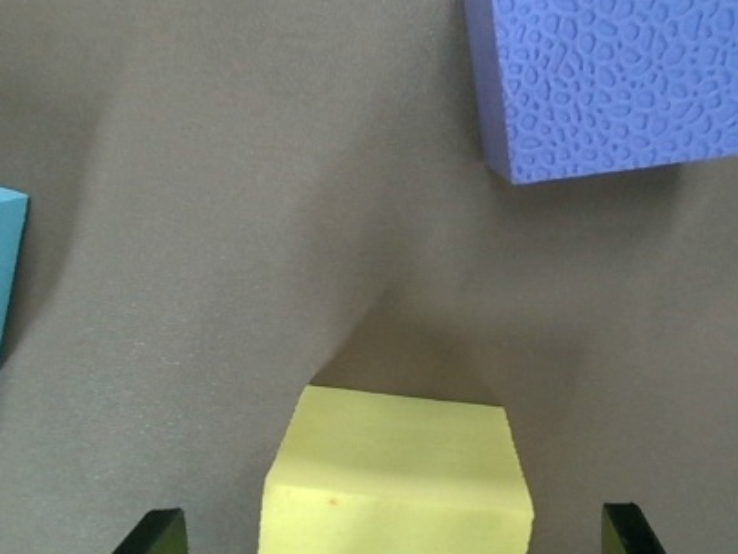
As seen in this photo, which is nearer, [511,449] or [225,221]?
[511,449]

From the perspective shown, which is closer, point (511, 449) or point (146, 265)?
point (511, 449)

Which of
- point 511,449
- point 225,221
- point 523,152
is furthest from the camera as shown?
point 225,221

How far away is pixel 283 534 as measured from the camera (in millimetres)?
159

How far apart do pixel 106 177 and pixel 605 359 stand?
0.513 feet

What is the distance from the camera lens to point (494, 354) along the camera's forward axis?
0.21 meters

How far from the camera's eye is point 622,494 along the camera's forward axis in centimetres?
22.0

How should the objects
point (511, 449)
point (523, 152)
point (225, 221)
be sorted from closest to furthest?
point (523, 152) < point (511, 449) < point (225, 221)

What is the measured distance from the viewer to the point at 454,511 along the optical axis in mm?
155

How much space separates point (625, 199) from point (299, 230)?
0.10 meters

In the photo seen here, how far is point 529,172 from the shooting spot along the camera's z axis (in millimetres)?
142

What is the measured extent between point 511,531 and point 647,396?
0.08 metres

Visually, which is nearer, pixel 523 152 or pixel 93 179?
pixel 523 152

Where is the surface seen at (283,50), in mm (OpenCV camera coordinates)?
(-23, -63, 196)

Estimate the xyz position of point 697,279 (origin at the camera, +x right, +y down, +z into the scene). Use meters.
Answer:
(0.098, 0.001, 0.202)

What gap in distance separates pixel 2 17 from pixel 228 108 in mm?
65

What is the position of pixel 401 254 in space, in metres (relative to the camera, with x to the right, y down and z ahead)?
(0.010, -0.007, 0.207)

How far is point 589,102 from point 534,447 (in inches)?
4.74

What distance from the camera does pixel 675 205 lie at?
0.648 ft

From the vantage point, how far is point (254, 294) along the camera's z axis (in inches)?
8.38

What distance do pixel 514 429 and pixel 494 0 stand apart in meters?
0.13

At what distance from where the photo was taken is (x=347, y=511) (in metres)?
0.16

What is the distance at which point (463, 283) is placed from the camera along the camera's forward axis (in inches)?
8.18
